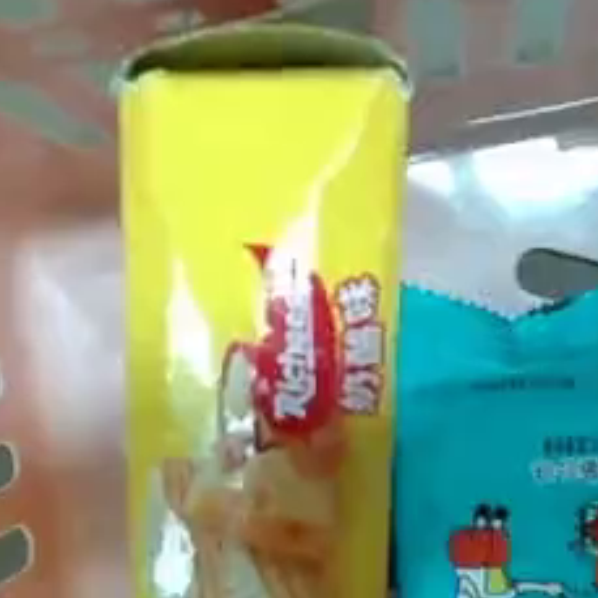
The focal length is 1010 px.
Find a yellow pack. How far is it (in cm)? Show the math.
Position in the image: (265, 134)
Edges: (129, 492), (387, 492)
Span in pixels = 387 - 129 = 258 px
Actual span ≈ 2.9 cm
Distance from the camera = focal length · actual span / span in pixels = 1010 · 2.9 / 258 = 11.4 cm
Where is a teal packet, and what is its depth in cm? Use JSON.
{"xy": [536, 416], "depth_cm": 17.5}
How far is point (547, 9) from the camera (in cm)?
15.4
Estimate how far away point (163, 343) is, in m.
0.111
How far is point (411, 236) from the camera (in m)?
0.207
